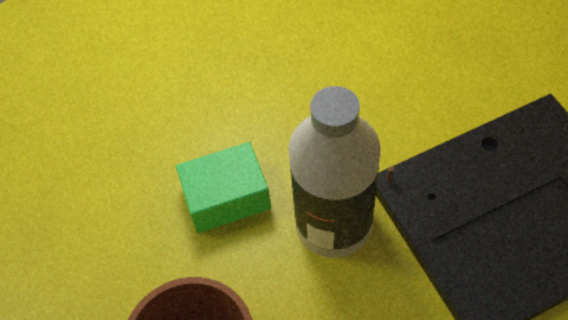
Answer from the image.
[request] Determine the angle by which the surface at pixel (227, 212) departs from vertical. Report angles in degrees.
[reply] 0
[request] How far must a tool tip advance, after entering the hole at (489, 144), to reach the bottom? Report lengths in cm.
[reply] 0.9
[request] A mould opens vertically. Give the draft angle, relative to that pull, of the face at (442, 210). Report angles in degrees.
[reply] 90
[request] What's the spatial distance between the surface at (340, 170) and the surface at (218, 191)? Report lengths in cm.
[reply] 13.0
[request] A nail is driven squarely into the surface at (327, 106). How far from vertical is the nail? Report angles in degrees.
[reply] 0
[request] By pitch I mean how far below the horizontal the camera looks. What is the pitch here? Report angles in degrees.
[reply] 58
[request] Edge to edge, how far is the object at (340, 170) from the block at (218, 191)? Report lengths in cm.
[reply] 2.1
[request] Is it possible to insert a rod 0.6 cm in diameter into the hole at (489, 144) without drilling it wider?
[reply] yes
